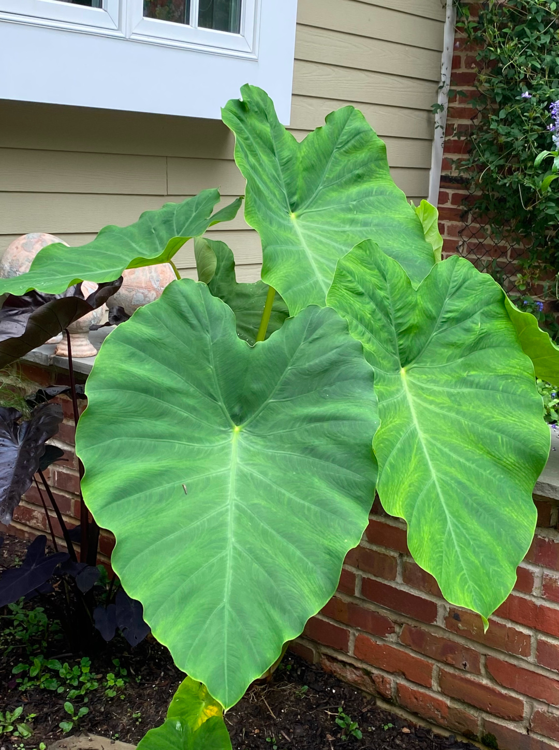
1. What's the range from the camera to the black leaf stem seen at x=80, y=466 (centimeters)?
244
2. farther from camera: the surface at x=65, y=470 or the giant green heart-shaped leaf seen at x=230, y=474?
surface at x=65, y=470
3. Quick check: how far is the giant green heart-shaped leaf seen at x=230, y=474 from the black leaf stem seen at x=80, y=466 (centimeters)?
73
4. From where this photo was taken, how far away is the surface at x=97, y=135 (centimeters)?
309
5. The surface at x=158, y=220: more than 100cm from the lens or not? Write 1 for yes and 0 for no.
1
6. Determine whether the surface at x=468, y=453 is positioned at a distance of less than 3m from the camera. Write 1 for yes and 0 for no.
1
